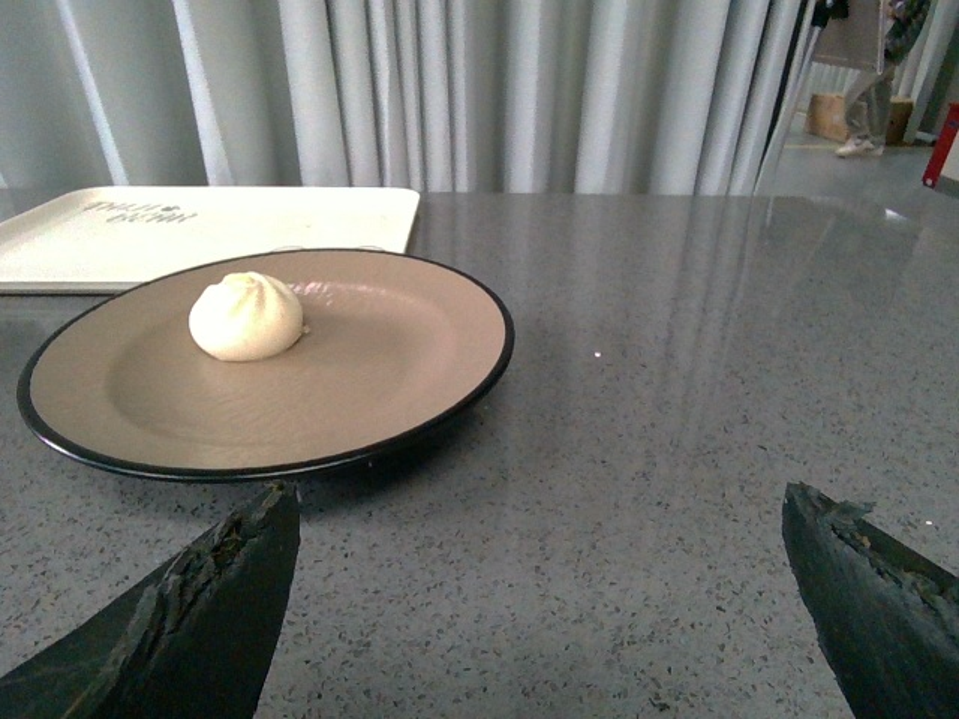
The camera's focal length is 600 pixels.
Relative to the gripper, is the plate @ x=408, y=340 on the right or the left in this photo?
Left
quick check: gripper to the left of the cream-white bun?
No
